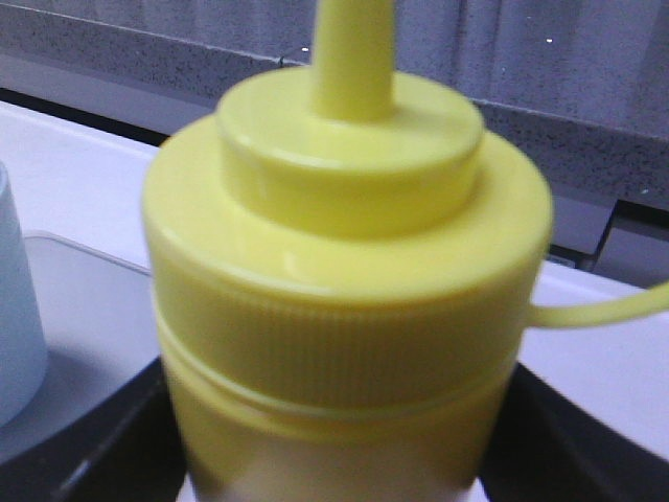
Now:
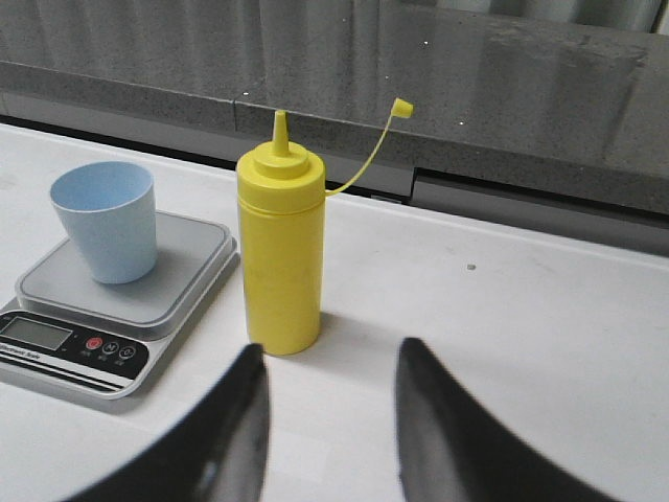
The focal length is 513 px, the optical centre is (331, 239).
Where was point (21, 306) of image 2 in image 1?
out of view
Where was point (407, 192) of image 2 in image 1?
[589, 247]
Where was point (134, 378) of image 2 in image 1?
out of view
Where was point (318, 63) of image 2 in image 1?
[428, 19]
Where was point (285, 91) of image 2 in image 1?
hidden
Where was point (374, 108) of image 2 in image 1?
[541, 83]
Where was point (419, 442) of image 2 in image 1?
on the gripper
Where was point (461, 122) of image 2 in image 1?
out of view
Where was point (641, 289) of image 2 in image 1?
out of view
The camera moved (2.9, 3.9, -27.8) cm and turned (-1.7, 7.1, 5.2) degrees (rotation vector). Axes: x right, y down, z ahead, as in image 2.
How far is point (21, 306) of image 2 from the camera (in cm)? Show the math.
Match in image 1: out of view, so can't triangulate
Estimated depth ≈ 44.1 cm
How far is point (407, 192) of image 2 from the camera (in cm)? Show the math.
Match in image 1: (589, 247)
Lens distortion: small
With the camera's turn undone = (589, 247) rotated by (1.7, -7.1, -5.2) degrees = (513, 212)
Parallax in x = 513 - 407 = 106 px
Pixels from centre = 513 - 331 = 182 px
Depth = (focal length × move right - pixels from centre × move ahead) / parallax = (513 × 2.9 - 182 × (-27.8)) / 106 = (1487.7 - (-5059.6)) / 106 = 6547.3 / 106 = 61.8 cm
